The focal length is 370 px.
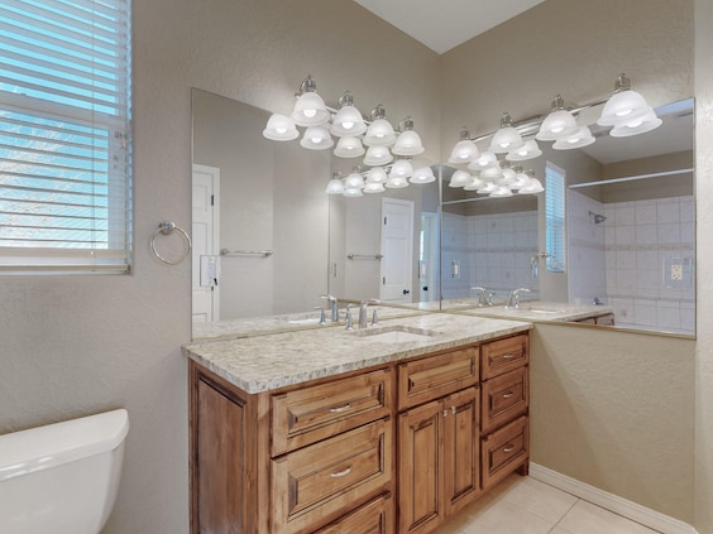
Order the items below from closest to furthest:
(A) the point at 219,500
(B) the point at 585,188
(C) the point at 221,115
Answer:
(A) the point at 219,500 → (C) the point at 221,115 → (B) the point at 585,188

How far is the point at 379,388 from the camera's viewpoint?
4.60ft

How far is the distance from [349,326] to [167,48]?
4.84 ft

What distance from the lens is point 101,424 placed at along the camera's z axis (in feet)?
4.00

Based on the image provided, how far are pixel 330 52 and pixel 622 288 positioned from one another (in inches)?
78.8

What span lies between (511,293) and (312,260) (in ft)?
4.44

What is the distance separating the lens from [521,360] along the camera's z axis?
210 centimetres

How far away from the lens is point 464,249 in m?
2.64

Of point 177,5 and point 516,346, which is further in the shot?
point 516,346

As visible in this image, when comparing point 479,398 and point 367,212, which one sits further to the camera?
point 367,212

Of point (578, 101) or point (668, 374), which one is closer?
point (668, 374)

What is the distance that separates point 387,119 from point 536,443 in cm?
218

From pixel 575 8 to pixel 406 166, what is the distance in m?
1.25

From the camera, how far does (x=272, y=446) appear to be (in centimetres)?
112

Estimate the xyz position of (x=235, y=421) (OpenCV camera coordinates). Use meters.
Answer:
(-0.39, 0.49, 1.20)

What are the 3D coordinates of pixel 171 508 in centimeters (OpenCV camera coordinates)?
(-73, 95, 148)

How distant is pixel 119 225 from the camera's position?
1.42 m

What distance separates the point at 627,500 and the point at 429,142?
2376 mm

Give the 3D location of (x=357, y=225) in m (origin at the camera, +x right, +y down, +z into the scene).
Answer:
(0.01, -0.25, 2.23)

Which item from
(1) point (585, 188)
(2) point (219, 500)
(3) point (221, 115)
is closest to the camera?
(2) point (219, 500)

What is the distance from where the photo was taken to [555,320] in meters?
2.07

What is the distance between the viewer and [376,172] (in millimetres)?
2281

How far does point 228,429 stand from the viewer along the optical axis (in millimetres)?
1250
